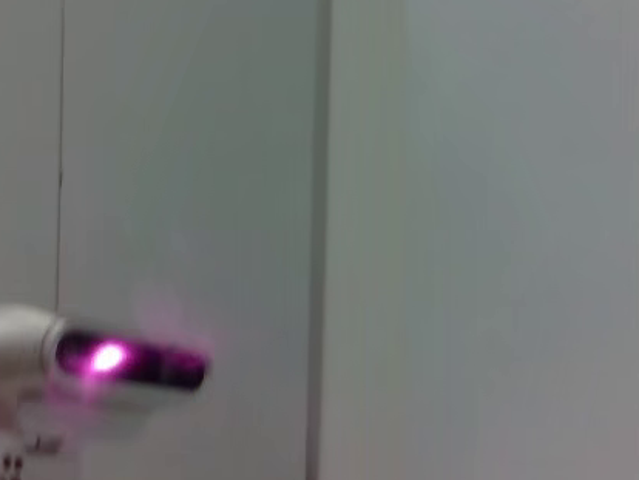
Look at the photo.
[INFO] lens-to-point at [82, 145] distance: 4.4 ft
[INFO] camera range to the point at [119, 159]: 4.4 ft
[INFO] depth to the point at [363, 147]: 3.9 ft
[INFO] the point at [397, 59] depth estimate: 3.5 ft
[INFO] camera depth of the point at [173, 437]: 4.5 ft
